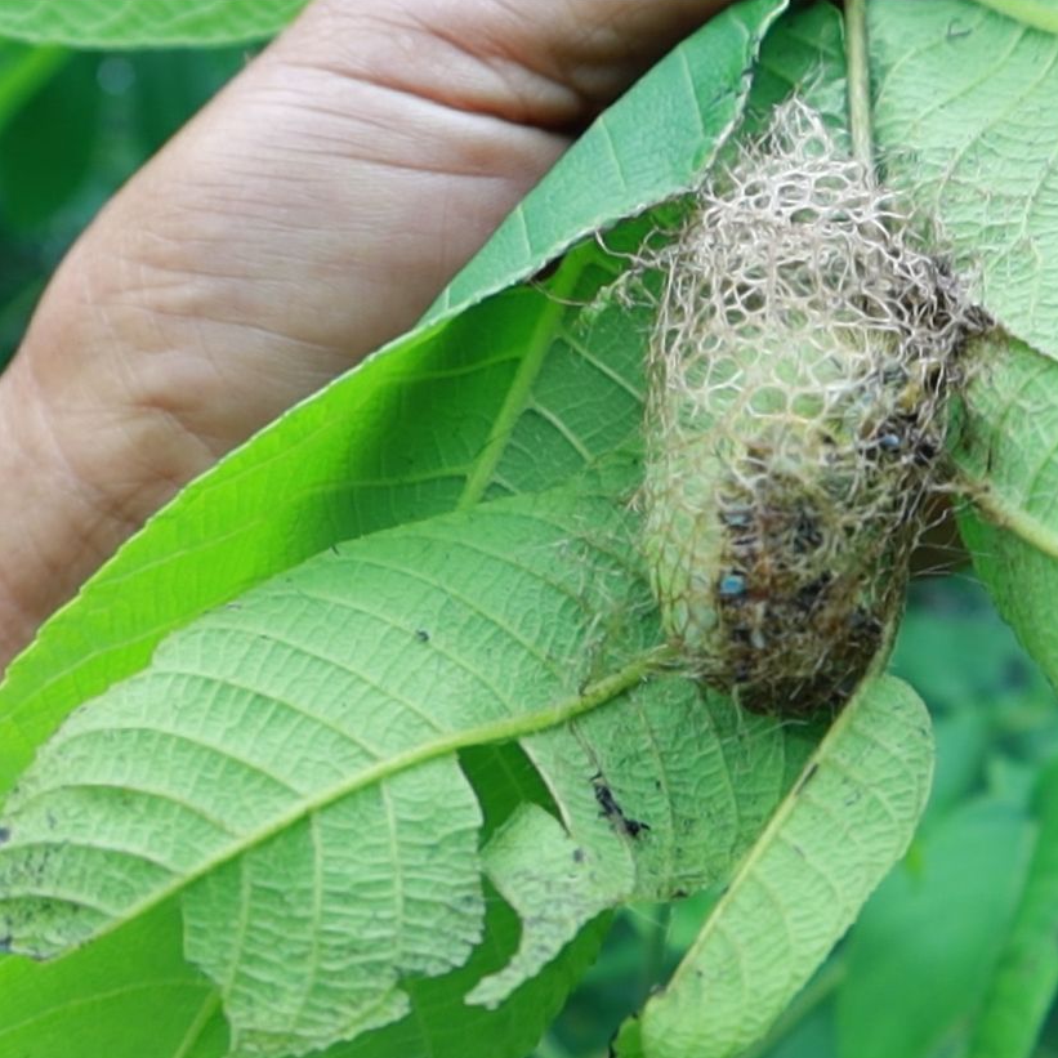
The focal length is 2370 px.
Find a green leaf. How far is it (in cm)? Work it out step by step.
Position in the image: (316, 771)
Edges: (41, 958), (623, 530)
Apparent span = √((623 - 41)² + (958 - 530)²) = 722 px
Actual span ≈ 7.2 cm
Depth = focal length · actual span / apparent span = 2370 · 7.2 / 722 = 23.6 cm
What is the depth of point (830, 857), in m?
0.237
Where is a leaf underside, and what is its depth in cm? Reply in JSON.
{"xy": [797, 882], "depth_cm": 23.5}
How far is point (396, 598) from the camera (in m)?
0.242
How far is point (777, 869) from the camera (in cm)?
23.6
